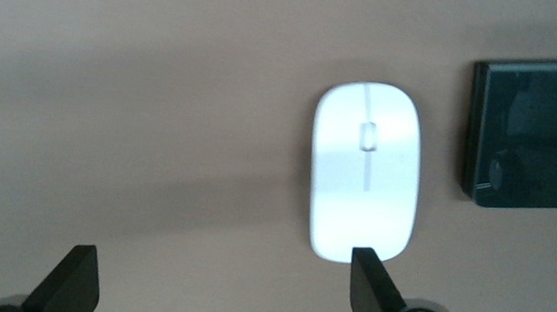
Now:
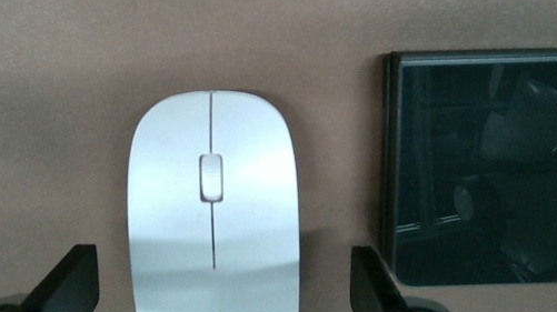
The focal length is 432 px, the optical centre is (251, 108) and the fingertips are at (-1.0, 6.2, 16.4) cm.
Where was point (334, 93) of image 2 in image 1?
[441, 85]
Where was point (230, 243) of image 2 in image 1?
[376, 175]
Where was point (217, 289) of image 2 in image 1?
[366, 202]
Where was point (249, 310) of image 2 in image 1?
[384, 215]
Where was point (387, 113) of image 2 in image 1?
[475, 99]
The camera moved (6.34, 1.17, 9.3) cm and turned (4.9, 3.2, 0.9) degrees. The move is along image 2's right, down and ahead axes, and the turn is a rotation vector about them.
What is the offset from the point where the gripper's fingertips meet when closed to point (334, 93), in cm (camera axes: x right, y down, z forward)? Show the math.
Match in image 1: (441, 85)
Lens distortion: small
Without the rotation = (441, 85) rotated by (-4.9, -3.2, -0.9) degrees = (413, 119)
Disparity in x = 413 − 334 = 79 px
Pixels from centre = 413 − 251 = 162 px
Depth = (focal length × move right − pixels from centre × move ahead) / disparity = (432 × 6.34 − 162 × 9.3) / 79 = (2738.88 − 1506.6) / 79 = 1232.28 / 79 = 15.6 cm
Right of the camera = (x − centre x) × depth / focal length = (334 − 251) × 15.6 / 432 = 3.0 cm
Down from the camera = (y − centre y) × depth / focal length = (93 − 108) × 15.6 / 432 = -0.5 cm
Offset = (right, down, depth) − fingertips = (3.0, -0.5, 15.6) − (-1.0, 6.2, 16.4) = (4.0, -6.7, -0.8) cm
Between the fingers? no
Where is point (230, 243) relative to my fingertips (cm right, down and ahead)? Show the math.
Match in image 1: (376, 175)
Lens distortion: small
Without the rotation = (376, 175) rotated by (-4.9, -3.2, -0.9) degrees = (353, 210)
Disparity in x = 353 − 230 = 123 px
Pixels from centre = 353 − 251 = 102 px
Depth = (focal length × move right − pixels from centre × move ahead) / disparity = (432 × 6.34 − 102 × 9.3) / 123 = (2738.88 − 948.6) / 123 = 1790.28 / 123 = 14.6 cm
Right of the camera = (x − centre x) × depth / focal length = (230 − 251) × 14.6 / 432 = -0.7 cm
Down from the camera = (y − centre y) × depth / focal length = (243 − 108) × 14.6 / 432 = 4.6 cm
Offset = (right, down, depth) − fingertips = (-0.7, 4.6, 14.6) − (-1.0, 6.2, 16.4) = (0.3, -1.6, -1.8) cm
Between the fingers? maybe
